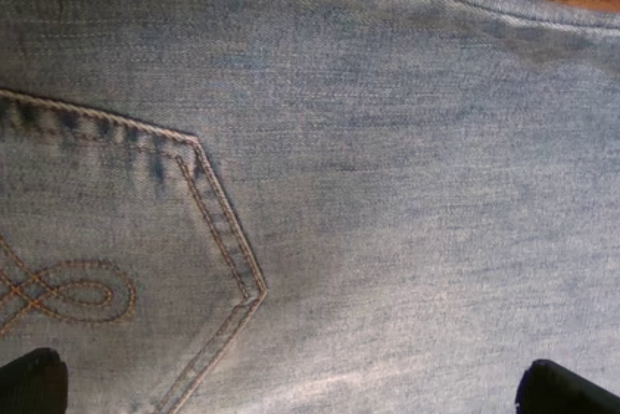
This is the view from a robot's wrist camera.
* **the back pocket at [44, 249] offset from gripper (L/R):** 3 in to the left
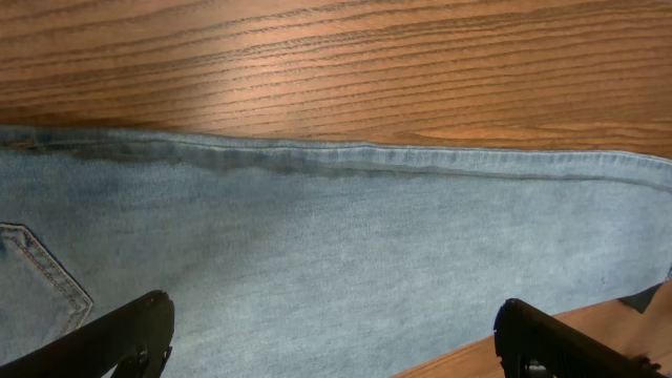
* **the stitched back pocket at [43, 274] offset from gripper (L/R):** 7 in to the left
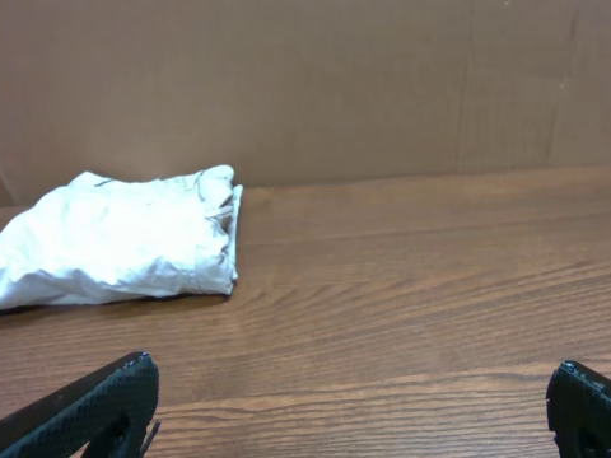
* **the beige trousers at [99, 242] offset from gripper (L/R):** 10 in to the left
